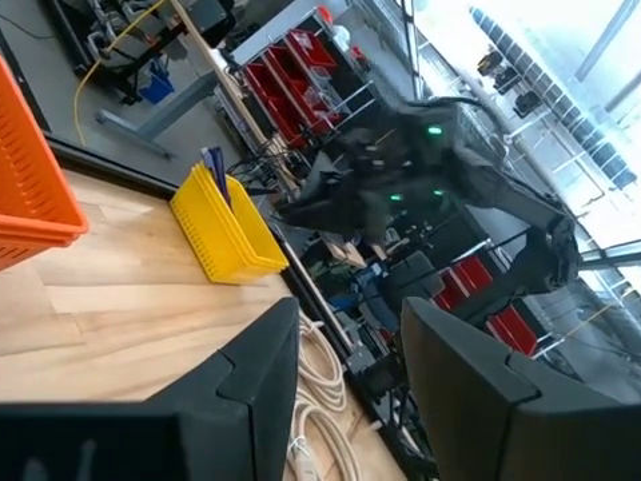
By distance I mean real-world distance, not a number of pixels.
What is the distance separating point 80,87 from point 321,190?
107.13 inches

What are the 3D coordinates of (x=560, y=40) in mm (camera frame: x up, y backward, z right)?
(1648, -3576, 1977)

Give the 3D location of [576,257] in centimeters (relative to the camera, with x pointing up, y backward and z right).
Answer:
(-2.6, -68.0, 40.1)

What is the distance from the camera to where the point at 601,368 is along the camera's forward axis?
13.879ft

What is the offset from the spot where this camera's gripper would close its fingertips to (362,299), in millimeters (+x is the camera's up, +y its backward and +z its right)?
(-571, -4204, 408)

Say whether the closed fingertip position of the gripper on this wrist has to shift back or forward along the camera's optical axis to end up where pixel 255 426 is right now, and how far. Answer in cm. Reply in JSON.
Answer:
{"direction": "back", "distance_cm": 5.1}

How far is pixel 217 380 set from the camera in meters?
0.064

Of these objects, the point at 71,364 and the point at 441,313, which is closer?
the point at 441,313

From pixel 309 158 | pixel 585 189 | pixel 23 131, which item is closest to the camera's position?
pixel 23 131

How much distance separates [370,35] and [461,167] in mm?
4613

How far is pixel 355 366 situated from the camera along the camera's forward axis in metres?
0.777

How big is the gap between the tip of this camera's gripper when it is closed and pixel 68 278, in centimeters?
29.3

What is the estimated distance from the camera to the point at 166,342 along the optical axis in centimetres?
38.1

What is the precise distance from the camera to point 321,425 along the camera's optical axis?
547mm

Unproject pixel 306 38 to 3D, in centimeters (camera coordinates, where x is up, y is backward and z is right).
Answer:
(212.0, -453.2, -14.9)

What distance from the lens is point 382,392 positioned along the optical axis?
748mm

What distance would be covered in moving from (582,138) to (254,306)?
3.931 m

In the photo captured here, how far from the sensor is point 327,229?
0.519 m

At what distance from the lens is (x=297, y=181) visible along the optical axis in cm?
219.3

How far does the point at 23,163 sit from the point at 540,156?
169.05 inches

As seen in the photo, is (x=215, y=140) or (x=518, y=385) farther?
(x=215, y=140)

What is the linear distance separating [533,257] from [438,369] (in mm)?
690

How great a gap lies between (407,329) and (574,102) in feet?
13.667

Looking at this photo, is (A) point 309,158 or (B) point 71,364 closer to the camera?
(B) point 71,364

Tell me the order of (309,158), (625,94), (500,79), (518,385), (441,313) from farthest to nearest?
(500,79), (625,94), (309,158), (441,313), (518,385)

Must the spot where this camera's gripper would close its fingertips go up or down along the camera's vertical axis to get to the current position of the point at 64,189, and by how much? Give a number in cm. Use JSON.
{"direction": "up", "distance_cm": 5.2}

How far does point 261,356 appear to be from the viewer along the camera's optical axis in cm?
7.3
